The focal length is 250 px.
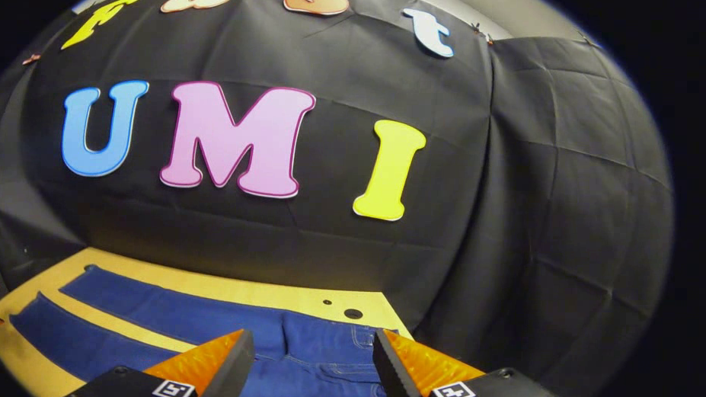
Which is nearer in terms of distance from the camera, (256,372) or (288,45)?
(256,372)

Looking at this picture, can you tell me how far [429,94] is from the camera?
0.704 meters

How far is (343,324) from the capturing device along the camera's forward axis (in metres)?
0.562

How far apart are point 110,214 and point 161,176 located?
243 mm

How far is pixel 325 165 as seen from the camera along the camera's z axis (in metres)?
0.624

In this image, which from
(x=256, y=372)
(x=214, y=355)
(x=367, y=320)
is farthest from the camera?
(x=367, y=320)

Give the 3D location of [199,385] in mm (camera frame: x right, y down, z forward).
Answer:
(-56, 81, 53)

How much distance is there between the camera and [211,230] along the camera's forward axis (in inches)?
22.28

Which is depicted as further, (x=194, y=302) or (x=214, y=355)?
(x=194, y=302)

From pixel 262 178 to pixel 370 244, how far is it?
39.2cm

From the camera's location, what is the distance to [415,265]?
845mm

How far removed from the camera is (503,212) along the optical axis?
0.794m

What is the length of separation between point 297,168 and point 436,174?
0.448 metres

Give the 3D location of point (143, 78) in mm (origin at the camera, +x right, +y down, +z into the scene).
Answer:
(-515, -396, 390)

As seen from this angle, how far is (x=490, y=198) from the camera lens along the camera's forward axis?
0.837m

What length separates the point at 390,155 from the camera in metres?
0.679

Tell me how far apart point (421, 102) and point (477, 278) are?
73.2cm

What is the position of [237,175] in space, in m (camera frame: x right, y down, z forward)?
(-0.280, -0.070, 0.551)

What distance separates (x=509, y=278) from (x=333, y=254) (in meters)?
0.663

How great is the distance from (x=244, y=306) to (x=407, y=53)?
3.201 feet

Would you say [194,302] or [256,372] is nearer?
[256,372]

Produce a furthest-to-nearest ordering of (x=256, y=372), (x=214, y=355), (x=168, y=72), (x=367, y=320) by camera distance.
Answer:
(x=367, y=320), (x=168, y=72), (x=256, y=372), (x=214, y=355)

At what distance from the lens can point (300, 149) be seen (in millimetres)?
589
